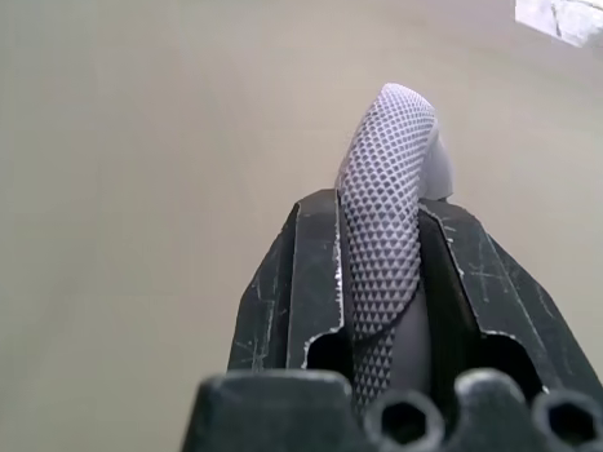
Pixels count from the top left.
Checking: how far is the point at (435, 319) from my camera right now? Answer: 73 millimeters
Checking: how far is the point at (584, 381) from my camera right now? Answer: 61 millimeters
Checking: how far is the point at (309, 247) from my camera right now? Answer: 73 millimeters
Checking: how far is the point at (236, 438) from my camera right now? Answer: 54 millimeters
Checking: how far is the point at (447, 306) from my camera right now? Answer: 69 millimeters
Checking: how far is the point at (482, 389) from my camera right now? Answer: 58 millimeters
From this vantage point, how far off is the point at (338, 230)? Answer: 76 millimeters
